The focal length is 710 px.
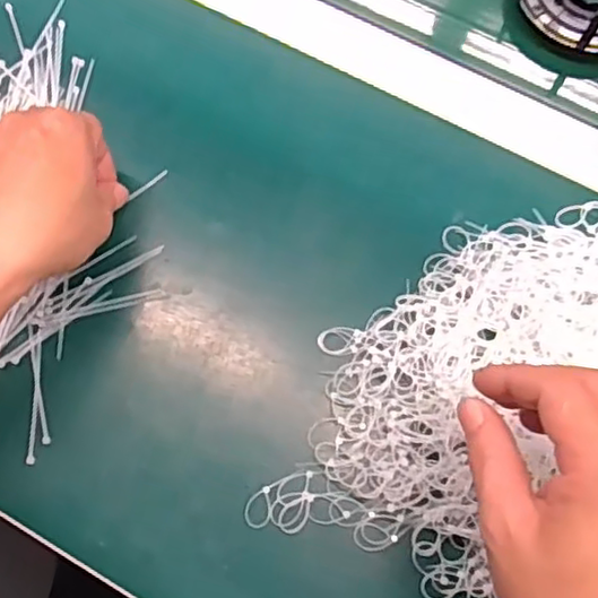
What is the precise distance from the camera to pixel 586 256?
422 mm

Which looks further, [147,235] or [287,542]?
[147,235]

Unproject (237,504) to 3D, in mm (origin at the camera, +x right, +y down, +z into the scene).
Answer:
(-34, 115, 389)

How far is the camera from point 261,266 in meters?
0.436

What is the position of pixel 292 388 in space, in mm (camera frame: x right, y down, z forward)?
(-4, 52, 409)

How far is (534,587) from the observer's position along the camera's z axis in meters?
0.277

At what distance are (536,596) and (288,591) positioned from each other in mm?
145

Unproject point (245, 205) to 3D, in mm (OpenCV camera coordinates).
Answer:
(-34, -59, 447)

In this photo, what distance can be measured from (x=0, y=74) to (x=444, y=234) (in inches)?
12.17

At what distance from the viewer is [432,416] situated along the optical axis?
0.390 m

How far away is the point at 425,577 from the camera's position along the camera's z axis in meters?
0.376

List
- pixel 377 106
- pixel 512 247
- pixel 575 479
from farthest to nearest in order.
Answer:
pixel 377 106, pixel 512 247, pixel 575 479

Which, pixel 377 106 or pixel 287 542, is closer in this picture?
pixel 287 542

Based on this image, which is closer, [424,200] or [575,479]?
[575,479]

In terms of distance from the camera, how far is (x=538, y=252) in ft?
1.387

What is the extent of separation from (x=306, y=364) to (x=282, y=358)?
1.5 cm

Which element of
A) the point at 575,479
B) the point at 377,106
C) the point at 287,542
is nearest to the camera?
the point at 575,479

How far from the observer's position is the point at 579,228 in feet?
1.431

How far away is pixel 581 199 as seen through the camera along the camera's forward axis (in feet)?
1.473

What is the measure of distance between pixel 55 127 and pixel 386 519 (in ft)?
0.885

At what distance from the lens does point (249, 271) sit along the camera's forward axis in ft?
1.423

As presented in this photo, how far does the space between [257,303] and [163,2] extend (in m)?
0.227

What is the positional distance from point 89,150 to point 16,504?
19.8cm
